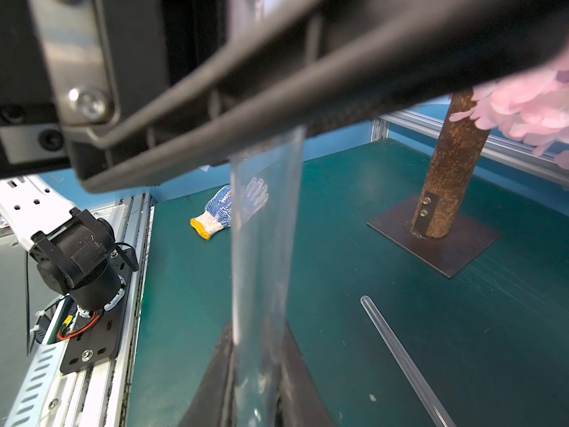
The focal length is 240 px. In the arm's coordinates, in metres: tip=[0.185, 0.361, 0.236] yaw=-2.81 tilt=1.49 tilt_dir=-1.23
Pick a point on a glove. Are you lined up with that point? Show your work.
Glove: at (212, 221)
Where the gripper would land if it went straight down: below the image
Error right in the image ~ -0.107 m
Error up in the image ~ 0.367 m
Image right, in the arm's axes = (cos(yaw), sin(yaw)) = (cos(-2.81), sin(-2.81)) = (-0.946, -0.326)
Image up, in the arm's axes = (-sin(yaw), cos(yaw)) = (0.326, -0.946)
Move = error right * image right + error up * image up = -0.107 * (-0.946, -0.326) + 0.367 * (0.326, -0.946) = (0.221, -0.312) m
Target = tip + move = (0.185, 0.361) + (0.221, -0.312) = (0.406, 0.049) m
Distance to move = sqrt(0.221**2 + (-0.312)**2) = 0.382 m
Lined up (within 0.02 m)? 0.382 >= 0.02, so no
